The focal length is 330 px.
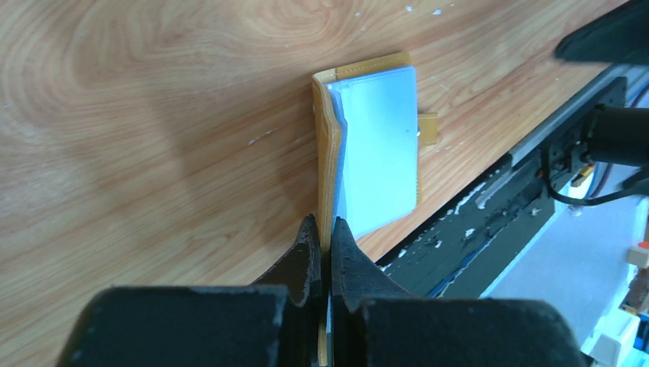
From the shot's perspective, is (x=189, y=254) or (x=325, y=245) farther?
(x=189, y=254)

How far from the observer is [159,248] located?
149 mm

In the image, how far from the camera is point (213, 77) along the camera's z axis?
5.71 inches

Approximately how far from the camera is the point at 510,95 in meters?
0.285

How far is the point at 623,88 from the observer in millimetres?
412

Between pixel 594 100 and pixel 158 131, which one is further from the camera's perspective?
pixel 594 100

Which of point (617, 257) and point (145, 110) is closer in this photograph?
point (145, 110)

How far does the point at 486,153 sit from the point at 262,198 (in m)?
0.206

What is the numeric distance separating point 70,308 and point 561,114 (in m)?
0.432

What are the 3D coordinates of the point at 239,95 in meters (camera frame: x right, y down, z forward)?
(-0.042, -0.043, 0.153)

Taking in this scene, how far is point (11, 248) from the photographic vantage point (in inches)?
4.70

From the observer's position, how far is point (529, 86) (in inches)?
11.74

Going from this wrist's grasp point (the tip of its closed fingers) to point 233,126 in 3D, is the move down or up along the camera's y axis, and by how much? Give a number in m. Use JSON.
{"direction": "up", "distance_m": 0.046}

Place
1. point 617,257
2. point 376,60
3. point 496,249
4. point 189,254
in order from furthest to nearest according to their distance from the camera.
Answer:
1. point 617,257
2. point 496,249
3. point 376,60
4. point 189,254

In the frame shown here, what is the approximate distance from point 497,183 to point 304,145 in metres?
0.212

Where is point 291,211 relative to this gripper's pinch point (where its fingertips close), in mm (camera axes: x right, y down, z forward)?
(-20, -4, 35)

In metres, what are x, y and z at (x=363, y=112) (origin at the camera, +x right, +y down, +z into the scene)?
(0.018, -0.041, 0.180)

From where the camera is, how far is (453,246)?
288 millimetres

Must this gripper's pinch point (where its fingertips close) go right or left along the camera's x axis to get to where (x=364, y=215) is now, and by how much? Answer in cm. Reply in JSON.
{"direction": "right", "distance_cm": 2.2}

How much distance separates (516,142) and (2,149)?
0.350 meters

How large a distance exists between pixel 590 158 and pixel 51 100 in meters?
0.480

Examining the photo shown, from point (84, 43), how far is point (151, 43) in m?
0.022

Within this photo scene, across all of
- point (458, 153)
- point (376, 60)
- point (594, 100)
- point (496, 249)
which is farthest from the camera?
point (594, 100)

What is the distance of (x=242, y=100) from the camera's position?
0.155 metres

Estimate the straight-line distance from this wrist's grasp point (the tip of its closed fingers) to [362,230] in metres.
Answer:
0.057

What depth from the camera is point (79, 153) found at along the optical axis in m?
0.124

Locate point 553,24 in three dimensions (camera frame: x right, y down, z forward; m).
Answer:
(0.203, -0.148, 0.297)
